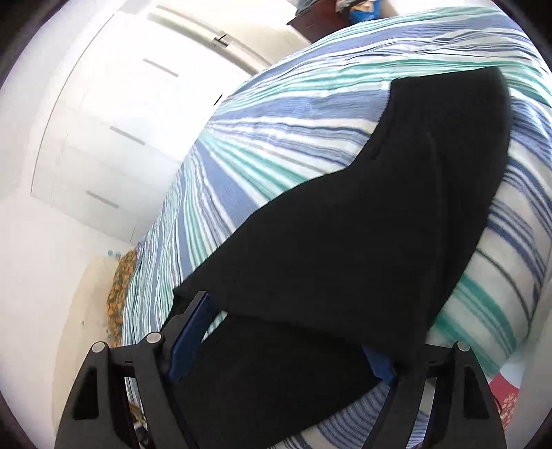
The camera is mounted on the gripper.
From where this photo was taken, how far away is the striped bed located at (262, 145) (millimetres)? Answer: 376 mm.
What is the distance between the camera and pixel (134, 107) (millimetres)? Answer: 1499 mm.
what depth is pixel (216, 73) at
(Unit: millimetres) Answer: 1668 mm.
